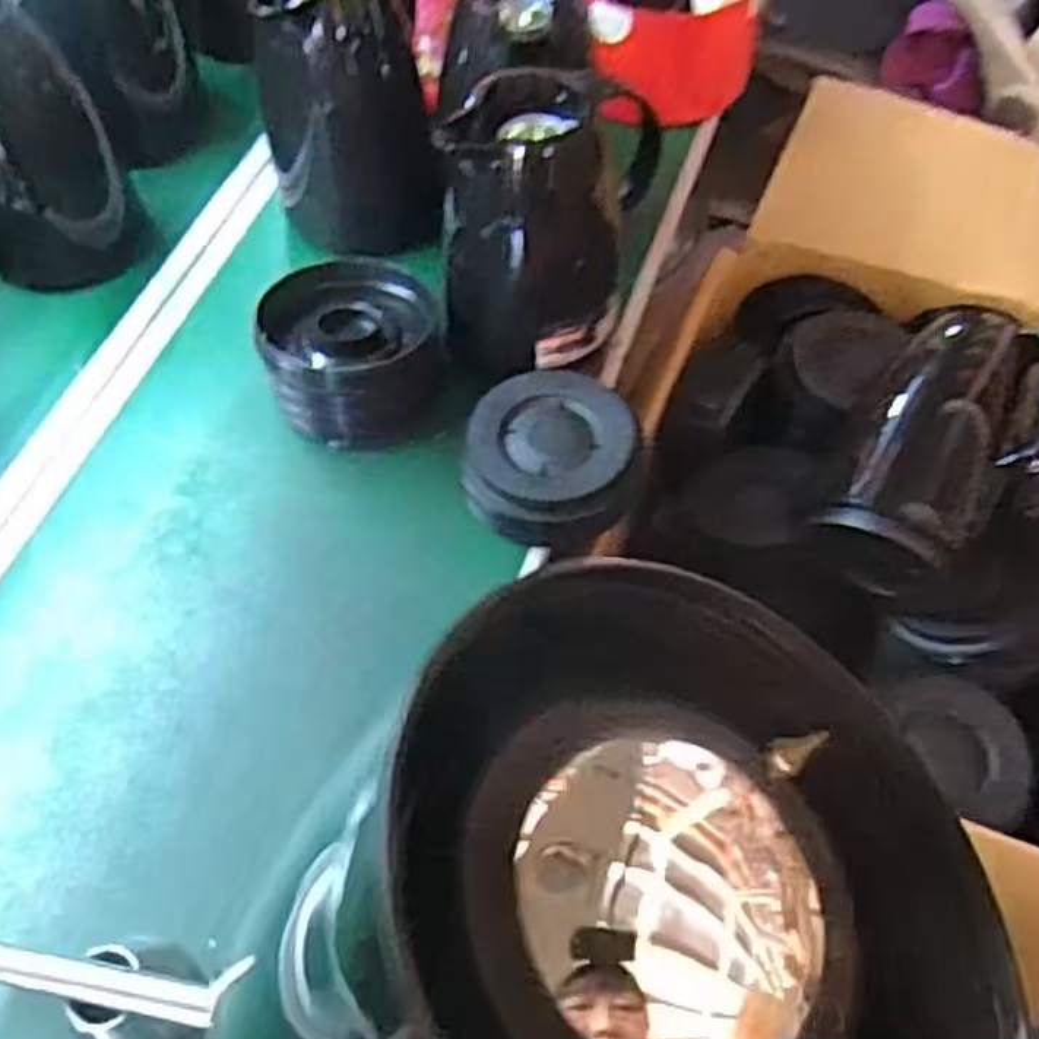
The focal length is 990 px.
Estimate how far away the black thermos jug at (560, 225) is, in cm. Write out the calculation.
Endpoints: (546, 67), (546, 368)
Physical span ≈ 20.2 cm
Span in pixels = 368 - 67 = 301 px
Distance = focal length × physical span / span in pixels = 990 × 20.2 / 301 = 66.4 cm
